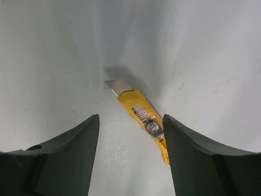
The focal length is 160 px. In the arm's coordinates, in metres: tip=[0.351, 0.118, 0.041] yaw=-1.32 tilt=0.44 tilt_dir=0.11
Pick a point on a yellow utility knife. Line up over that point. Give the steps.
Yellow utility knife: at (143, 123)
Where the gripper would land: (128, 107)
Gap right in the image ≈ 0.016 m
Gap up in the image ≈ -0.019 m
Image right, in the arm's axes = (cos(yaw), sin(yaw)) = (cos(-1.32), sin(-1.32)) = (0.248, -0.969)
Image up, in the arm's axes = (-sin(yaw), cos(yaw)) = (0.969, 0.248)
Move = gap right × image right + gap up × image up = 0.016 × (0.248, -0.969) + (-0.019) × (0.969, 0.248) = (-0.014, -0.020) m
New position = tip + move = (0.351, 0.118) + (-0.014, -0.020) = (0.337, 0.098) m
Distance to move = √((-0.014)² + (-0.020)²) = 0.024 m
Lined up already (within 0.02 m)? 0.024 ≥ 0.02, so no
